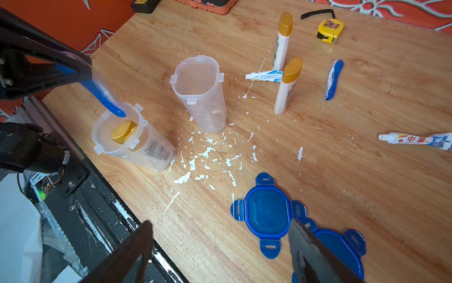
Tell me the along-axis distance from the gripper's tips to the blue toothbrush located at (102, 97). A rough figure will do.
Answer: 16 centimetres
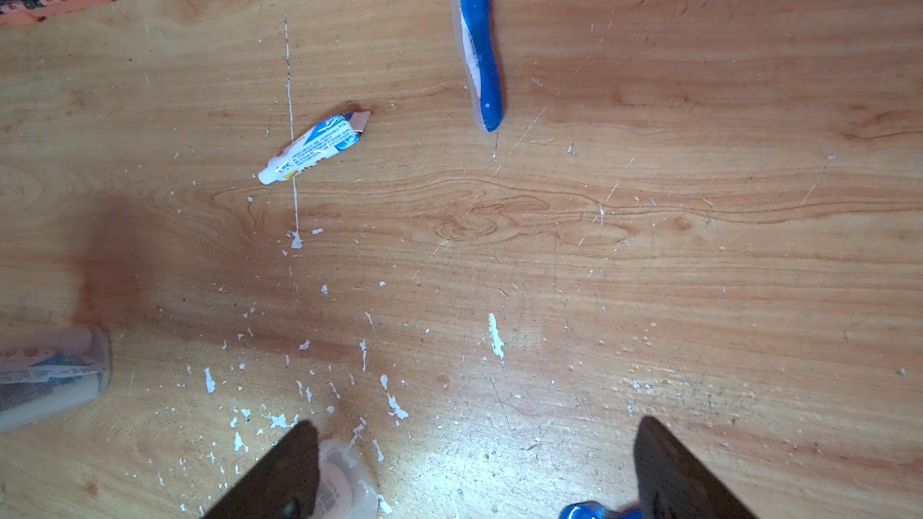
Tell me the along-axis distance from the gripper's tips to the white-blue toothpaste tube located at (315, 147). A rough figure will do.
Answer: 21 centimetres
